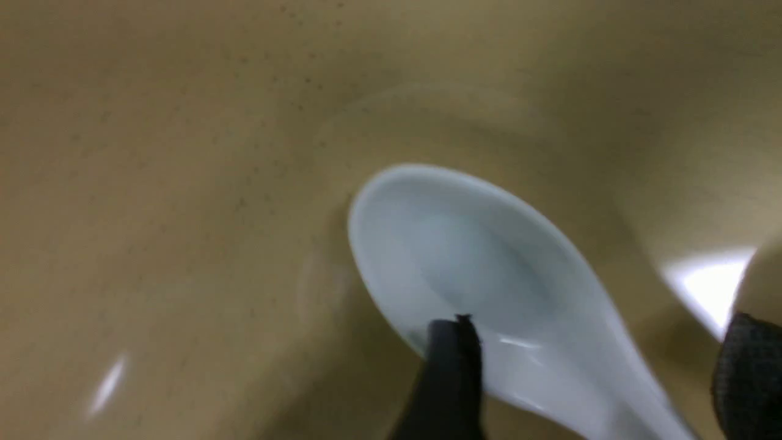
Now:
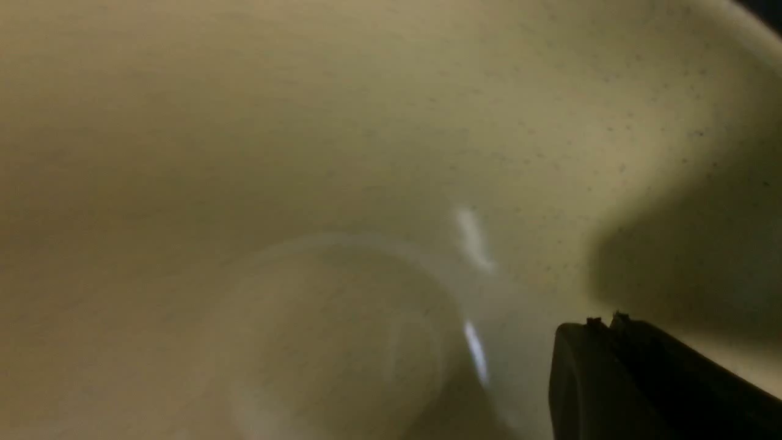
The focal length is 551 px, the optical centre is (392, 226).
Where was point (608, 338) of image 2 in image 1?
on the gripper
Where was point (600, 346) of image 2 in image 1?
on the gripper
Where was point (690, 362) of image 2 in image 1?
on the gripper
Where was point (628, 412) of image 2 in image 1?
on the gripper
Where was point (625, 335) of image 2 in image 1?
on the gripper
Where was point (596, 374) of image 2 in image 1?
on the gripper
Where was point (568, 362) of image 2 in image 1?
on the gripper
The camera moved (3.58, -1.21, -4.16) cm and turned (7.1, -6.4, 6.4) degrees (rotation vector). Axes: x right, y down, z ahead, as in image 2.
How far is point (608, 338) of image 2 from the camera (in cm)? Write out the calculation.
Same point in image 1: it moves with the camera, so can't triangulate
Depth by eye ~ 10.6 cm
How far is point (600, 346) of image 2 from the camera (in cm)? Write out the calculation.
Same point in image 1: it moves with the camera, so can't triangulate
Depth by eye ~ 10.3 cm
